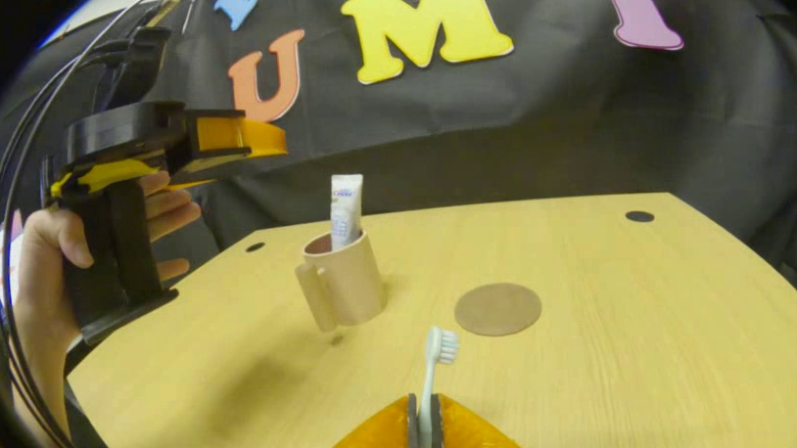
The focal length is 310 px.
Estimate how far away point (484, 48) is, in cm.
50.3
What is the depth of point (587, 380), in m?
0.202
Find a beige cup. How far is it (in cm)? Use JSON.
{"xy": [345, 281], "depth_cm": 29.9}
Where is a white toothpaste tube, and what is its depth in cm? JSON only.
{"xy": [345, 209], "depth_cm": 29.2}
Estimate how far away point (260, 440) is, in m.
0.188
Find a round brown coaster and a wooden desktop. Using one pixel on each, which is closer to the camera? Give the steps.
Round brown coaster: at (497, 307), depth ~ 31.1 cm
Wooden desktop: at (632, 358), depth ~ 20.6 cm
Compare the depths: 20.6 < 31.1
Answer: wooden desktop
